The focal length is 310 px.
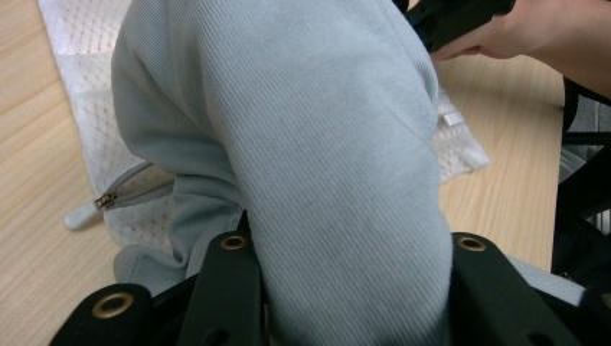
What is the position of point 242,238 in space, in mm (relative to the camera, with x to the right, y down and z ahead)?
(-16, 17, 82)

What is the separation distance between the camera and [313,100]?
0.073 meters

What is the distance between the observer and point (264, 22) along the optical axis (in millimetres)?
77

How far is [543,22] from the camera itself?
0.237 metres

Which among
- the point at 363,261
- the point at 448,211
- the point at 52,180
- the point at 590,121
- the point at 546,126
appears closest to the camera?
the point at 363,261

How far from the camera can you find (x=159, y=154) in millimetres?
139

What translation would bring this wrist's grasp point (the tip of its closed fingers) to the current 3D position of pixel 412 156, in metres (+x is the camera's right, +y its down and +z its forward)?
(0.015, -0.011, -0.042)

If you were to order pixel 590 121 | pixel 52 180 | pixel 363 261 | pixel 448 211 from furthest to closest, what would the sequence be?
pixel 590 121
pixel 448 211
pixel 52 180
pixel 363 261

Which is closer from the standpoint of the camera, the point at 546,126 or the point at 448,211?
the point at 448,211

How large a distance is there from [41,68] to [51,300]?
146 millimetres

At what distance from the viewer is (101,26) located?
0.738 ft

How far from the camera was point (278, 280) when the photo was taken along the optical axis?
0.220 ft

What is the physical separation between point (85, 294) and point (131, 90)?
0.372ft

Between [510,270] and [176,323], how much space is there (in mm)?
74

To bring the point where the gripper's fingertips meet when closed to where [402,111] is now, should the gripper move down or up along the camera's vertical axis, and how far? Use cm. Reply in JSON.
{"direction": "up", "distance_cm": 2.3}

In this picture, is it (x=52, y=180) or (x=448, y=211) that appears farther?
(x=448, y=211)

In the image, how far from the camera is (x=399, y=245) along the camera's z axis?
64mm

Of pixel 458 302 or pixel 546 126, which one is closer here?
pixel 458 302

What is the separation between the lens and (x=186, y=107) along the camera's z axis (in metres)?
0.094

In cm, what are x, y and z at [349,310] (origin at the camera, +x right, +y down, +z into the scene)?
(0.9, 2.8, 6.4)

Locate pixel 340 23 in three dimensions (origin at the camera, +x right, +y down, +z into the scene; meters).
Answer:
(0.009, -0.039, 0.081)

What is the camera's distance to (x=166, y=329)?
0.067 meters

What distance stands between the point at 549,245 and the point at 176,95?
0.292 metres

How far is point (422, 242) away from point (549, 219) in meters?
0.267

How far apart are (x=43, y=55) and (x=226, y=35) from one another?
206 millimetres

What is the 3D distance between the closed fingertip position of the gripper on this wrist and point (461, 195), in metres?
0.175

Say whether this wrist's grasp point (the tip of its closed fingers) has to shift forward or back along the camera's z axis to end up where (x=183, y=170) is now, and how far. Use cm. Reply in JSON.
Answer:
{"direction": "forward", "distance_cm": 3.0}
